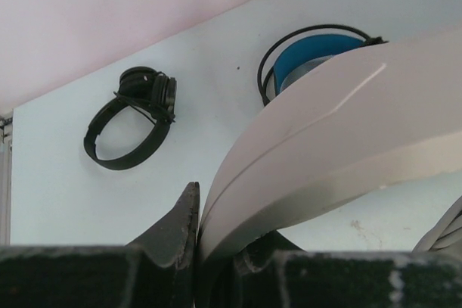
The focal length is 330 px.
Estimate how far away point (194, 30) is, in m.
0.604
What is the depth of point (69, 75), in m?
0.631
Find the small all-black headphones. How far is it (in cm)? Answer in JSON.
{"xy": [147, 93], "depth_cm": 50.1}
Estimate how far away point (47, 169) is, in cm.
56.0
